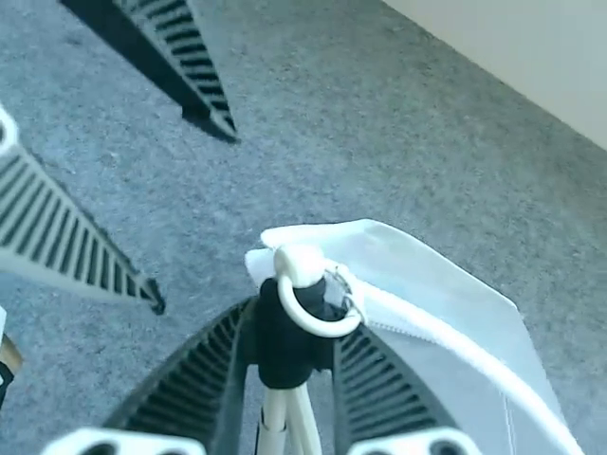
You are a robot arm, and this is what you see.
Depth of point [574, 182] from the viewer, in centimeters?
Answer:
41.1cm
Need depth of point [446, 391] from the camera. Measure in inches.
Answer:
10.3in
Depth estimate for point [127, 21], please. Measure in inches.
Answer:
4.2in
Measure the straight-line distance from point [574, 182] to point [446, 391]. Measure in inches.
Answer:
10.5in
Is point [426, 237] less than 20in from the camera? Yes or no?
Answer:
yes
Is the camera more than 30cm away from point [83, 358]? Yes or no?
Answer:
no
